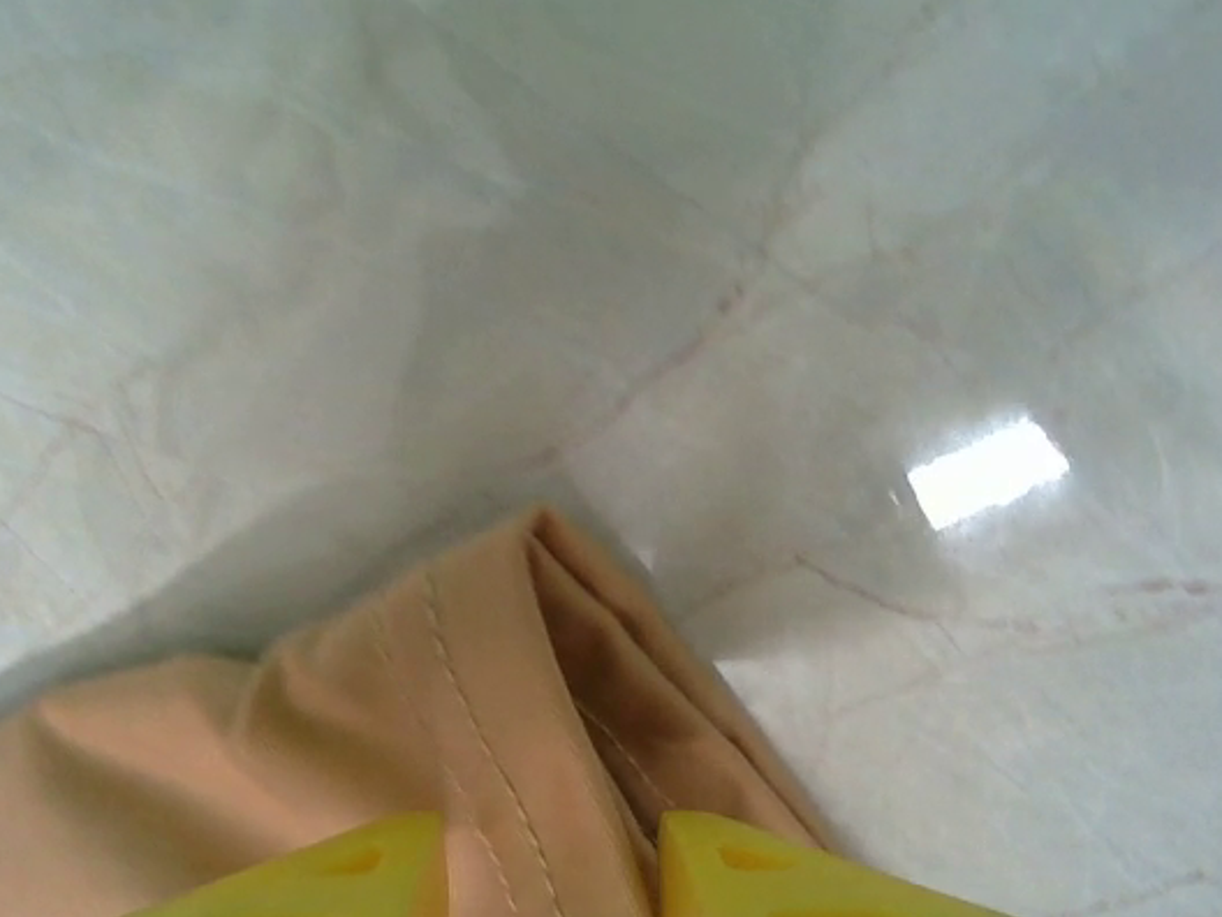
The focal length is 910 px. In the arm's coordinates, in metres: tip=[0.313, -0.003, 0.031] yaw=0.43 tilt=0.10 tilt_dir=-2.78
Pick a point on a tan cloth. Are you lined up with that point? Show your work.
Tan cloth: pixel (512, 693)
Spot straight below the gripper: (549, 860)
Gap right in the image: about -0.005 m
Gap up in the image: about 0.016 m
Image right, in the arm's axes = (cos(yaw), sin(yaw)) = (cos(0.43), sin(0.43)) = (0.909, 0.417)
Image up, in the arm's axes = (-sin(yaw), cos(yaw)) = (-0.417, 0.909)
Move = gap right * image right + gap up * image up = -0.005 * (0.909, 0.417) + 0.016 * (-0.417, 0.909) = (-0.011, 0.012) m
Target = tip + move = (0.313, -0.003) + (-0.011, 0.012) = (0.302, 0.009) m
Length of the move = sqrt((-0.011)^2 + 0.012^2) = 0.016 m
Lined up (within 0.02 m)? 0.016 < 0.02, so yes
